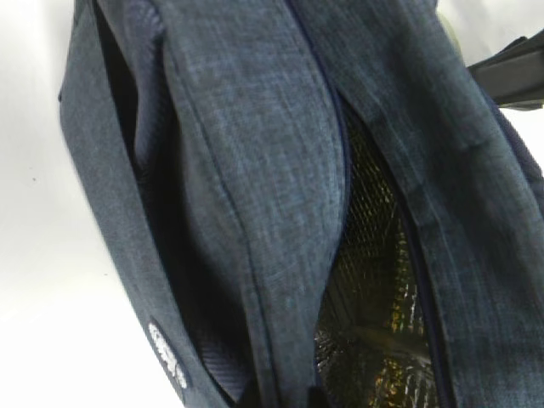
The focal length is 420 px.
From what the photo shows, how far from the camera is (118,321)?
289 millimetres

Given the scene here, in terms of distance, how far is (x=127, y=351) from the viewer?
28.9 centimetres

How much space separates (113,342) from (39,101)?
17.0 centimetres

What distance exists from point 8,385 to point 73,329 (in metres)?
0.050

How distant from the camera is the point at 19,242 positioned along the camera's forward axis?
0.276m

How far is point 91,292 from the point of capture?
0.285m

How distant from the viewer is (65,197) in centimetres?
28.4

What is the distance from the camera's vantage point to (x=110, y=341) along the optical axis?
286 mm

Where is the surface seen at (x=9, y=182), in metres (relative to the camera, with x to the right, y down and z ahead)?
(-0.172, -0.005, 0.278)

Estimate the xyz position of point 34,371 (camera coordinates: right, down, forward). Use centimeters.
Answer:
(-15.3, 11.7, 27.1)

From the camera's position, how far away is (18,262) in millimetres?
275

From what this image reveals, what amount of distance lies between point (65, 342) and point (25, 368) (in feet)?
0.090

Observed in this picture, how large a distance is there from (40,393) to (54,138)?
6.53 inches

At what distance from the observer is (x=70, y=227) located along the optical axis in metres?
0.284

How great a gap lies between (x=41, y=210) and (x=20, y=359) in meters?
0.096

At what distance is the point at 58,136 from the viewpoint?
28.5 centimetres

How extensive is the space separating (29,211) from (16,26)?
0.124 m

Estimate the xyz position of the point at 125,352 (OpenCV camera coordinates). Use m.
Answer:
(-0.100, 0.111, 0.288)
